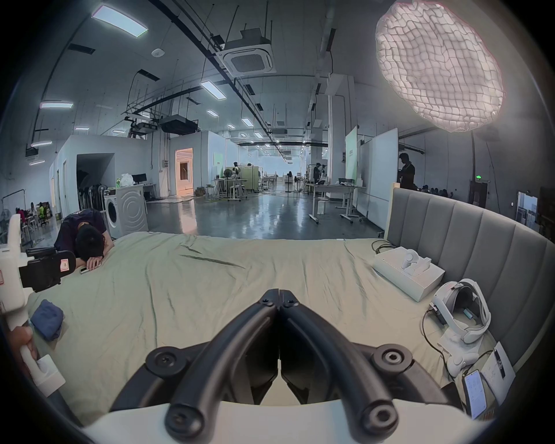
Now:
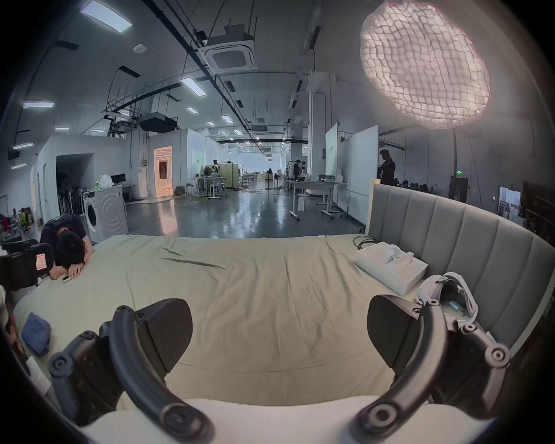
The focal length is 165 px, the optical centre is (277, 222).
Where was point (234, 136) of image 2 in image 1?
[254, 139]
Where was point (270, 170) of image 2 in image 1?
[290, 173]
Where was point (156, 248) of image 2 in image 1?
[176, 245]
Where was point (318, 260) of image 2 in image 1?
[336, 263]
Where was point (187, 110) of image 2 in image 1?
[207, 113]
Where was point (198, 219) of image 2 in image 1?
[218, 220]
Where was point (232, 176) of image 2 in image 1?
[252, 178]
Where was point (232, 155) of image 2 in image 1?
[252, 158]
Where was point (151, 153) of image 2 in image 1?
[172, 155]
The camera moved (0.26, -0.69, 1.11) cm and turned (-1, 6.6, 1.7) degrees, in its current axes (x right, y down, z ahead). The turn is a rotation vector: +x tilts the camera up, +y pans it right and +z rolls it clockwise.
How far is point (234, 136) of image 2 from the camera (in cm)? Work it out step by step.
Same point in image 1: (254, 139)
Lens distortion: too large to triangulate
Depth by eye ~ 692.8 cm
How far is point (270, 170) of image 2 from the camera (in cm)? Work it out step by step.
Same point in image 1: (290, 173)
Lens distortion: small
Corrected for the turn = (290, 173) rotated by (1, -6.6, -1.7) degrees = (269, 170)
Disparity in x = 269 - 270 = -1 px, too small to triangulate
Depth by eye ~ 664.3 cm
